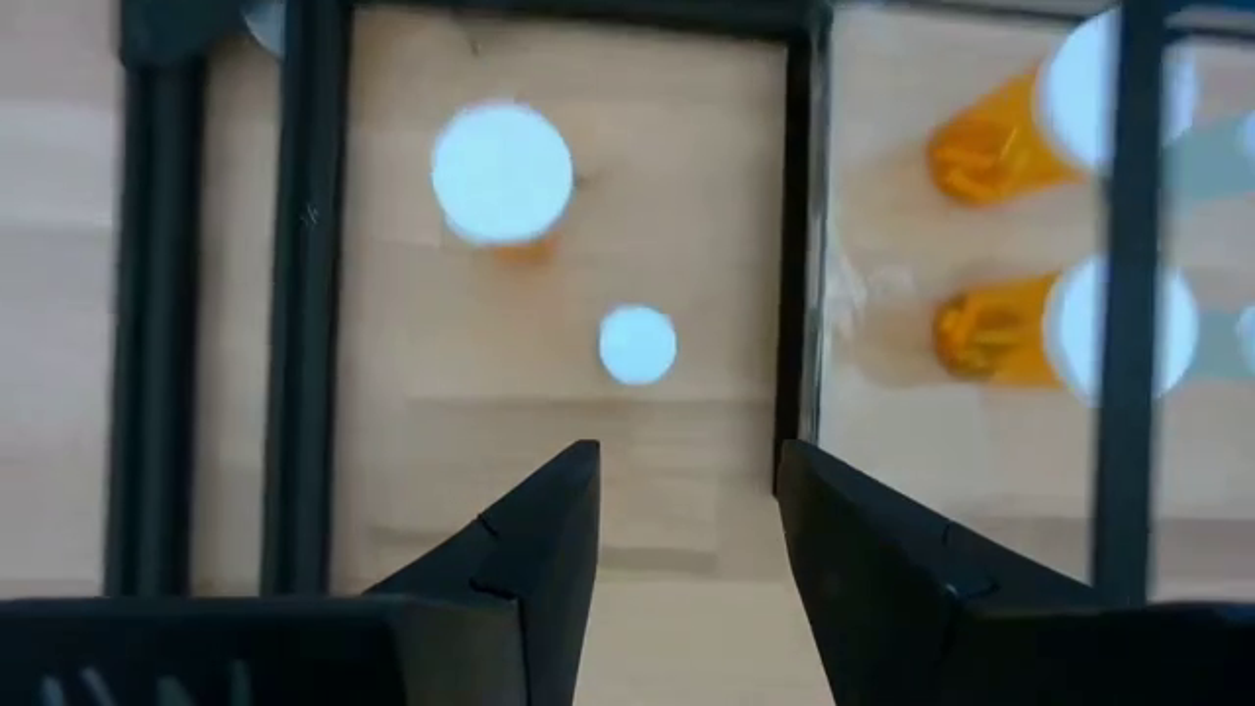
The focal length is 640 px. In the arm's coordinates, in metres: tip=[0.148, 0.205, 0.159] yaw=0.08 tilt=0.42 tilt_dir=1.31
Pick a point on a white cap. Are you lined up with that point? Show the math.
White cap: at (502, 169)
Where the gripper would land: (601, 421)
Error right in the image ≈ -0.038 m
Error up in the image ≈ 0.084 m
Image right, in the arm's axes = (cos(yaw), sin(yaw)) = (cos(0.08), sin(0.08)) = (0.997, 0.080)
Image up, in the arm's axes = (-sin(yaw), cos(yaw)) = (-0.080, 0.997)
Move = error right * image right + error up * image up = -0.038 * (0.997, 0.080) + 0.084 * (-0.080, 0.997) = (-0.045, 0.081) m
Target = tip + move = (0.148, 0.205) + (-0.045, 0.081) = (0.103, 0.286) m
Distance to move = sqrt((-0.045)^2 + 0.081^2) = 0.093 m
Lined up (within 0.02 m)? 0.093 >= 0.02, so no
